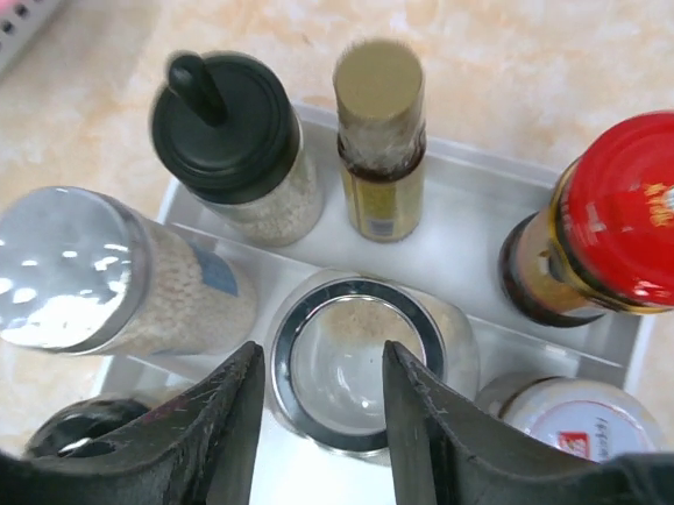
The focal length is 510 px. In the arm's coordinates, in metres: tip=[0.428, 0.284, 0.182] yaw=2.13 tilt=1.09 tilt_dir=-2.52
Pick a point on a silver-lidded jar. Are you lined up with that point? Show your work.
Silver-lidded jar: at (98, 285)
Where the gripper would land if lowered straight down: (340, 362)
Offset right in the picture ≈ -0.075 m
Offset up in the picture ≈ 0.022 m
Picture right, in the arm's axes = (cos(yaw), sin(yaw)) = (cos(2.13), sin(2.13)) = (-0.531, 0.848)
Picture up, in the arm's axes = (-sin(yaw), cos(yaw)) = (-0.848, -0.531)
Move = offset right · picture right + offset up · picture up = -0.075 · (-0.531, 0.848) + 0.022 · (-0.848, -0.531) = (0.021, -0.075) m
Target = tip + move = (0.428, 0.284) + (0.021, -0.075) = (0.449, 0.209) m
Length of the move = √(0.021² + (-0.075)²) = 0.078 m
Lined up (within 0.02 m)? 0.078 ≥ 0.02, so no
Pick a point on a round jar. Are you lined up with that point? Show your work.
Round jar: at (650, 239)
Where the gripper would land if lowered straight down: (340, 362)
Offset right in the picture ≈ 0.104 m
Offset up in the picture ≈ 0.035 m
Picture right, in the arm's axes = (cos(yaw), sin(yaw)) = (cos(2.13), sin(2.13)) = (-0.531, 0.848)
Picture up, in the arm's axes = (-sin(yaw), cos(yaw)) = (-0.848, -0.531)
Move = offset right · picture right + offset up · picture up = 0.104 · (-0.531, 0.848) + 0.035 · (-0.848, -0.531) = (-0.085, 0.070) m
Target = tip + move = (0.428, 0.284) + (-0.085, 0.070) = (0.343, 0.354) m
Length of the move = √((-0.085)² + 0.070²) = 0.110 m
Lined up (within 0.02 m)? 0.110 ≥ 0.02, so no
